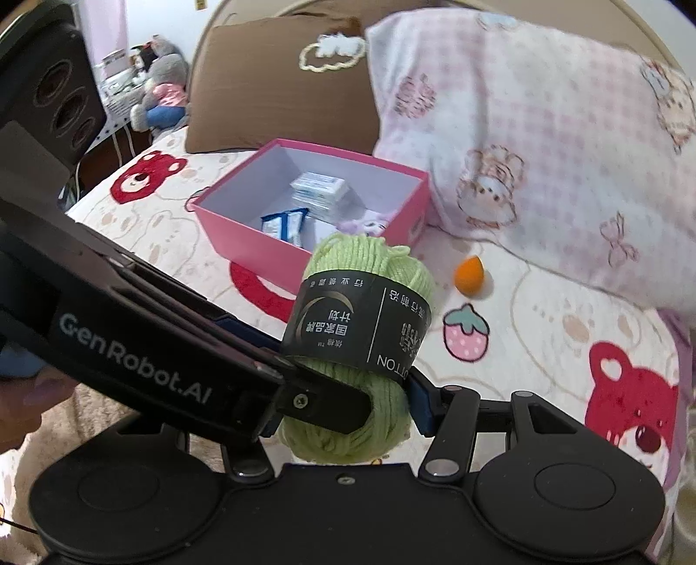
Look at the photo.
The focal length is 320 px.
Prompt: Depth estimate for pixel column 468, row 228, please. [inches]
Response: I'd say 17.2 inches.

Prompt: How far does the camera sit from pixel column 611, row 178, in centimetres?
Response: I'd say 29.1 centimetres.

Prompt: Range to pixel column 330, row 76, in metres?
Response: That's 0.471 metres.

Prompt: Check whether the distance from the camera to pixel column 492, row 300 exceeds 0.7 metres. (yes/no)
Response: no

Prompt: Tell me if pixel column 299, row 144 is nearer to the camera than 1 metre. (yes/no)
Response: yes

